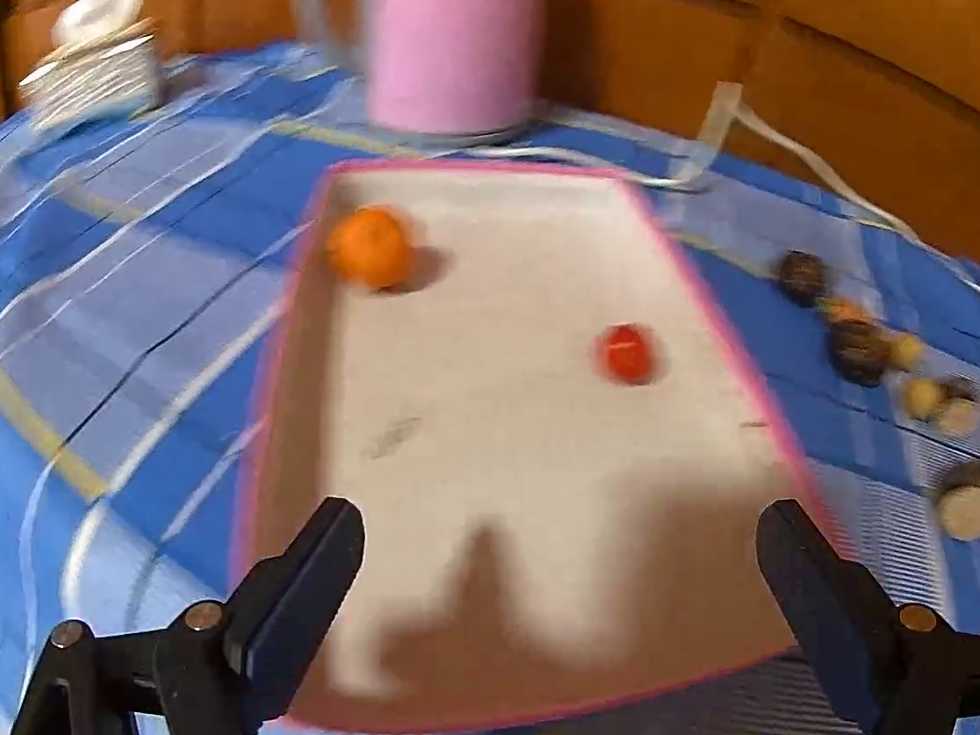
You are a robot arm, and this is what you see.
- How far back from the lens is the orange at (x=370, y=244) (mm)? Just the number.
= 240
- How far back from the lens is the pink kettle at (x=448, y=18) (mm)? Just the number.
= 330
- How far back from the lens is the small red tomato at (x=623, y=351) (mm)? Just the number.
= 230
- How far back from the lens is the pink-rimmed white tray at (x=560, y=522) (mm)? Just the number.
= 187
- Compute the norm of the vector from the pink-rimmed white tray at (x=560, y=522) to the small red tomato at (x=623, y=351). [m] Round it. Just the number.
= 0.08
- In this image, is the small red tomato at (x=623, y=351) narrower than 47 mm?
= Yes
